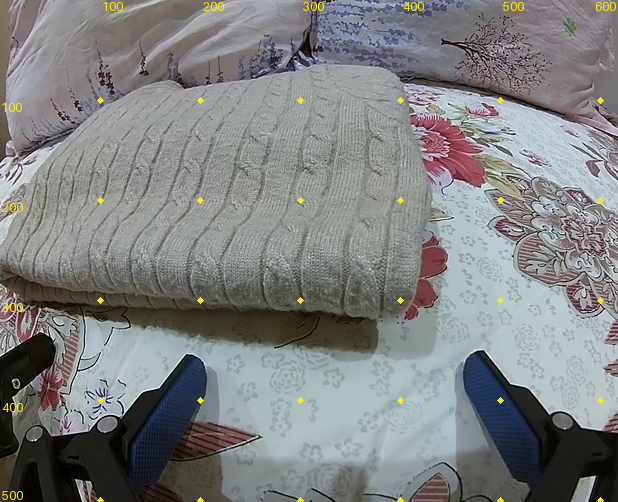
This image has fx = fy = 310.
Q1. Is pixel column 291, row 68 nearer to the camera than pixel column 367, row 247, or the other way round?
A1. pixel column 367, row 247

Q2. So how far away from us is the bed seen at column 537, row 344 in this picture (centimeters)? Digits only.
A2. 9.9

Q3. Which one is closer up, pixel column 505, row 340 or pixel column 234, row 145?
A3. pixel column 505, row 340

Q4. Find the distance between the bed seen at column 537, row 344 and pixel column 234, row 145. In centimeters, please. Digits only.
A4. 16.0

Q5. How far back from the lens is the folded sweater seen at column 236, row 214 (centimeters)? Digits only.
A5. 11.9

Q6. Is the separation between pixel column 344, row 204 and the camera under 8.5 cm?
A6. no

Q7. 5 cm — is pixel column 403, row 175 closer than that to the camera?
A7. no

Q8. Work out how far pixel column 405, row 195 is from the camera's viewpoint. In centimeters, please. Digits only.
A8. 11.0

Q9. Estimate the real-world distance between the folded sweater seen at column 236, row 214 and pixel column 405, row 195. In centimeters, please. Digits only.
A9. 6.5

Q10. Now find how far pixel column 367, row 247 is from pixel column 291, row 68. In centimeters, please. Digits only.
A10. 30.1

